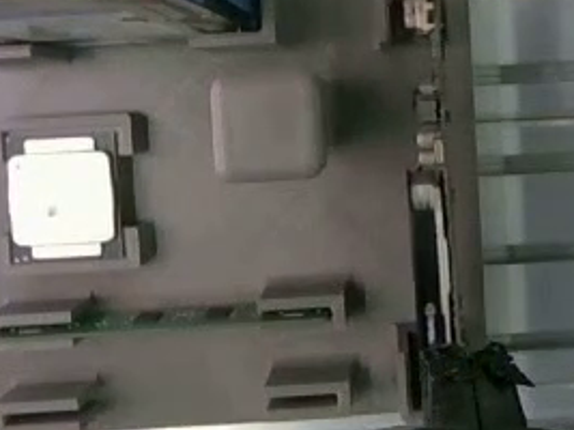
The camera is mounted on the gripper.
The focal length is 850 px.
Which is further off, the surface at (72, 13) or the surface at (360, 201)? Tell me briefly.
The more distant is the surface at (360, 201).
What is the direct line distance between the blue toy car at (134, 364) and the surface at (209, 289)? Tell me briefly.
This image doesn't seem to have a blue toy car in it.
